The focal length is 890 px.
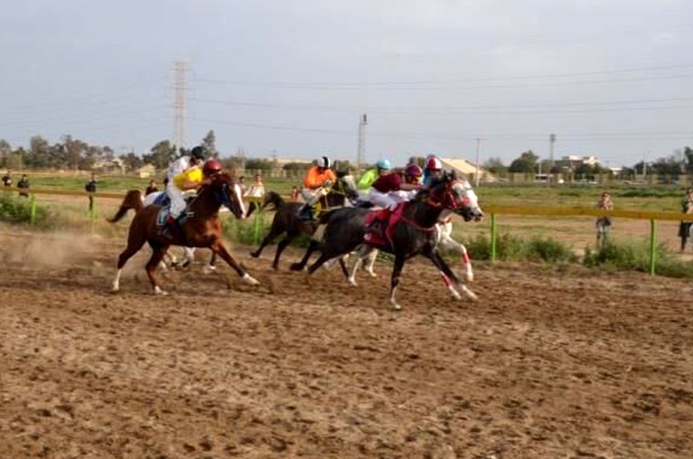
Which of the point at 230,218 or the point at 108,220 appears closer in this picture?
the point at 108,220

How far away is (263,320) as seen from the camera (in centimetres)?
1148

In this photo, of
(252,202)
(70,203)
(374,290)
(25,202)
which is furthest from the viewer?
(70,203)

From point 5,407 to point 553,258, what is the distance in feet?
44.4

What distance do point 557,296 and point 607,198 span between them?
30.0 feet

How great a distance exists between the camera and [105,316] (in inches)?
457

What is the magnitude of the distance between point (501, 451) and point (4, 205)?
963 inches

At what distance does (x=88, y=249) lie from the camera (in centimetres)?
2055

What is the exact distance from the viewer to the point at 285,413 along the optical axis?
23.7 ft

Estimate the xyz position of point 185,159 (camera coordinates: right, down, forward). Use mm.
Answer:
(-2596, -1129, 14268)

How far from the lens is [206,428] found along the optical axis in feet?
22.3

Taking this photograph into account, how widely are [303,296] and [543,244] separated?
24.1 feet

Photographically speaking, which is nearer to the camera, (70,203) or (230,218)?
(230,218)

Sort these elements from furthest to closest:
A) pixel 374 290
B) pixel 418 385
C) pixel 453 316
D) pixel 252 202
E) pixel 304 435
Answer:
pixel 252 202, pixel 374 290, pixel 453 316, pixel 418 385, pixel 304 435

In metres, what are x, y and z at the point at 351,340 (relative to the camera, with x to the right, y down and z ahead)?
(0.06, 1.27, 10.22)

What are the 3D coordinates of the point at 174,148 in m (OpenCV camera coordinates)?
(-13.69, -6.45, 70.37)

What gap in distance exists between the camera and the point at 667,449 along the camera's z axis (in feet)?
21.2

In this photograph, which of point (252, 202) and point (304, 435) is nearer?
point (304, 435)

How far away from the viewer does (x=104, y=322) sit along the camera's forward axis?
36.5 ft

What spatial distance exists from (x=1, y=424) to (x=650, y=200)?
5101 cm

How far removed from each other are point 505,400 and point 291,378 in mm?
1987

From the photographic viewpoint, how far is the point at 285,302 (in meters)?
13.0

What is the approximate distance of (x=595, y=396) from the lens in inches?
311
